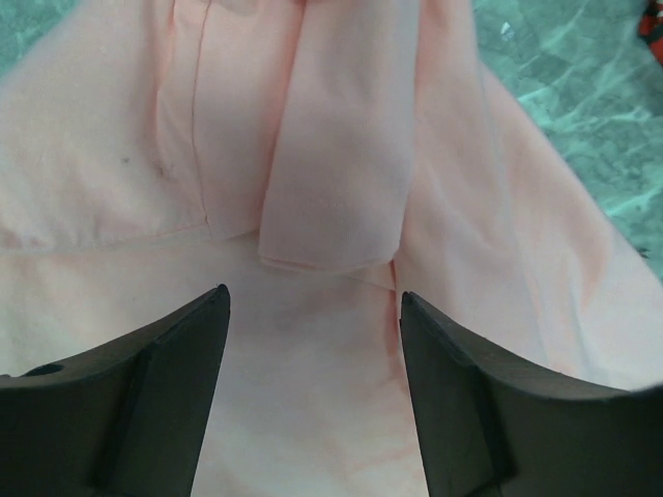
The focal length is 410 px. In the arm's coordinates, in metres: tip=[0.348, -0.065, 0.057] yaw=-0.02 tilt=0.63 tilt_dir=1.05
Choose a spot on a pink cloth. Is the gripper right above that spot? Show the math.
Pink cloth: pixel (194, 145)
Where the gripper would land: (298, 275)
Error right in the picture ≈ -0.036 m
Error up in the picture ≈ 0.052 m
Picture right, in the arm's axes = (cos(yaw), sin(yaw)) = (cos(-0.02), sin(-0.02)) = (1.000, -0.020)
Picture up, in the arm's axes = (-sin(yaw), cos(yaw)) = (0.020, 1.000)
Move = error right · picture right + error up · picture up = -0.036 · (1.000, -0.020) + 0.052 · (0.020, 1.000) = (-0.035, 0.053) m
Goal = tip + move = (0.348, -0.065) + (-0.035, 0.053) = (0.313, -0.012) m
Length of the move = √((-0.035)² + 0.053²) = 0.064 m
Lined up (within 0.02 m)? 0.064 ≥ 0.02, so no
